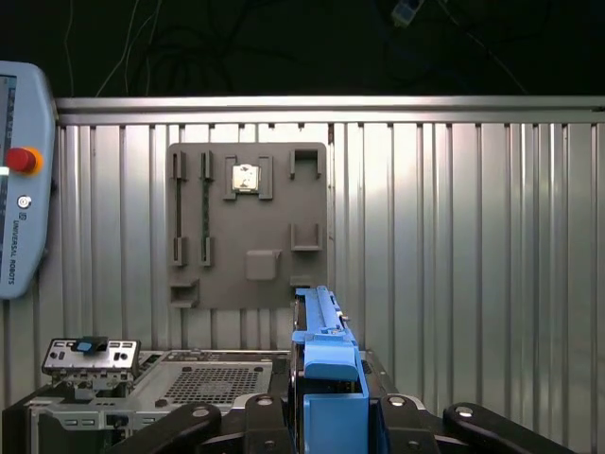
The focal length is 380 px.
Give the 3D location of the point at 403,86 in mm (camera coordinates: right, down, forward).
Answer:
(365, -526, 1347)

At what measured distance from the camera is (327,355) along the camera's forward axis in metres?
0.128

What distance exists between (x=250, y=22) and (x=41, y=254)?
1.170m

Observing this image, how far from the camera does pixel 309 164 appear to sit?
19.41 inches

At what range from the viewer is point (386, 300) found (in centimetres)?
50.5

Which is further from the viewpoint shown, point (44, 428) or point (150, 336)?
point (150, 336)

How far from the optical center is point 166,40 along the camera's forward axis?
1.333 m

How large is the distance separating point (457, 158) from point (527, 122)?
0.354 feet

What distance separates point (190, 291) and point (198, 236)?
0.071 metres

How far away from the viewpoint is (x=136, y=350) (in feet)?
1.224

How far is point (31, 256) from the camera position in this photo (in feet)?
1.517

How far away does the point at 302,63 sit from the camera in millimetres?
1338

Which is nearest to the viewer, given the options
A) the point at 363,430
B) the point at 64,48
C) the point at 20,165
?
the point at 363,430

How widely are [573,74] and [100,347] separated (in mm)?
1697

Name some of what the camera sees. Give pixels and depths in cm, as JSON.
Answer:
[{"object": "disk", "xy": [321, 344], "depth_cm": 13.4}, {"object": "grey fixture plate", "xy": [248, 227], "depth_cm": 49.1}, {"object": "teach pendant", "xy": [20, 180], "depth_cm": 46.0}]

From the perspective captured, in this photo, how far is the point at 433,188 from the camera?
0.508 m

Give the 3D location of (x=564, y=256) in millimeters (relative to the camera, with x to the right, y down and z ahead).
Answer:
(361, 34, 509)

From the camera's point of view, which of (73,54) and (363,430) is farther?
(73,54)
